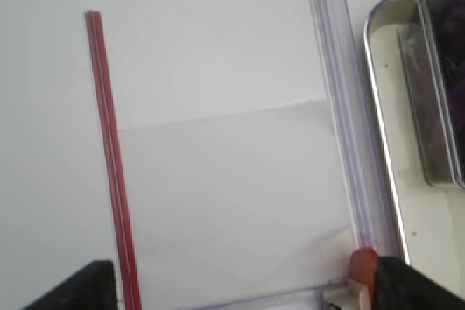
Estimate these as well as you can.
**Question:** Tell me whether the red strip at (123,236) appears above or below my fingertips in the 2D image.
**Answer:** above

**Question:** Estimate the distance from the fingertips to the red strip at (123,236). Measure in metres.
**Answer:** 0.192m

